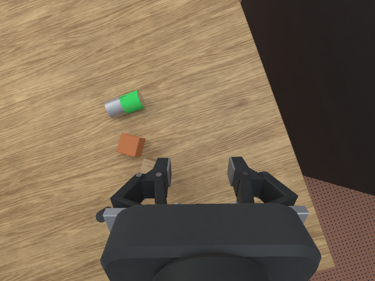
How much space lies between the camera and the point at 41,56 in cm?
35.9

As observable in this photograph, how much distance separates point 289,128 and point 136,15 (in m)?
0.754

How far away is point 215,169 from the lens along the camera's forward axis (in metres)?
0.326

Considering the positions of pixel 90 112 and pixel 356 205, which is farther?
pixel 356 205

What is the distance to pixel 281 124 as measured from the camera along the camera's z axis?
320 millimetres

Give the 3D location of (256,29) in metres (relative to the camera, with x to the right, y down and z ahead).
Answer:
(0.313, -0.505, 0.824)

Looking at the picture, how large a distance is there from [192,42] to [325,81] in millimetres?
441

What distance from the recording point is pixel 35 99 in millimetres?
358

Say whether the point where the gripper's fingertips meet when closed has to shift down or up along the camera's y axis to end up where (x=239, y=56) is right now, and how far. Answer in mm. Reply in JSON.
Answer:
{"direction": "up", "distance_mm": 176}

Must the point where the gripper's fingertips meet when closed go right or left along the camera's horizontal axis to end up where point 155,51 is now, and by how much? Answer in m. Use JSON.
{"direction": "left", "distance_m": 0.072}

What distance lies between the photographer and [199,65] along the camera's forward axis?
13.17 inches

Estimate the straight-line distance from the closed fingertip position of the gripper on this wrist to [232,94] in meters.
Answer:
0.207

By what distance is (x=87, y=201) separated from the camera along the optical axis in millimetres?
343

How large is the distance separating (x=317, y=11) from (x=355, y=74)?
197 mm

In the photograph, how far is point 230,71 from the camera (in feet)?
1.082

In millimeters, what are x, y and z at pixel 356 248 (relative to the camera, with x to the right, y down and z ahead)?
(824, 527, 883)

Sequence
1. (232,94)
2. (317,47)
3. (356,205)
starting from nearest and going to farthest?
(232,94) < (317,47) < (356,205)

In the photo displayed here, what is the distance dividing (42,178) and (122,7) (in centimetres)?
36.5

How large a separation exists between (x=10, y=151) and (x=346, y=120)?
807mm

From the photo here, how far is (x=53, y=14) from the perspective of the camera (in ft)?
1.183

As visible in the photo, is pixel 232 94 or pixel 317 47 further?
pixel 317 47

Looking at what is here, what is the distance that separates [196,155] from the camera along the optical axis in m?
0.330

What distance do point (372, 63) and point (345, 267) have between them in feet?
3.284

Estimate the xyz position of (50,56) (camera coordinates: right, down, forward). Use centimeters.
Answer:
(-27.0, -16.7, 35.8)

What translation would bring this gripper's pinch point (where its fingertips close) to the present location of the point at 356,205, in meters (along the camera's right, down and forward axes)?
(0.822, 0.298, 0.724)

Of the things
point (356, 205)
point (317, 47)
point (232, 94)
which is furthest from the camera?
point (356, 205)

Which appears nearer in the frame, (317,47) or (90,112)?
(90,112)
